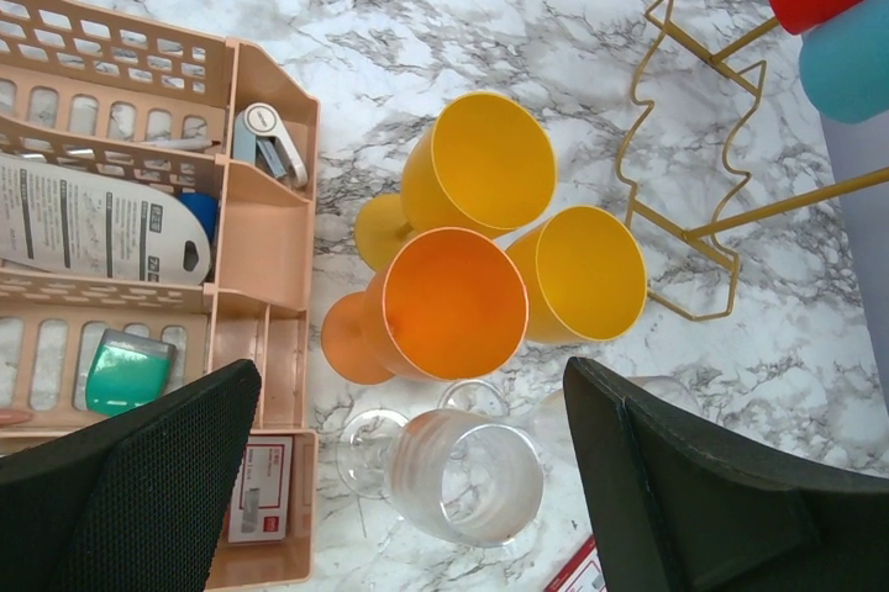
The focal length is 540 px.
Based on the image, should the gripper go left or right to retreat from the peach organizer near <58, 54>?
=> Right
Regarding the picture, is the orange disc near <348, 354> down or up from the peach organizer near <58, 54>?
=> Down
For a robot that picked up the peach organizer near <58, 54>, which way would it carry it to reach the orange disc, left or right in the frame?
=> Right
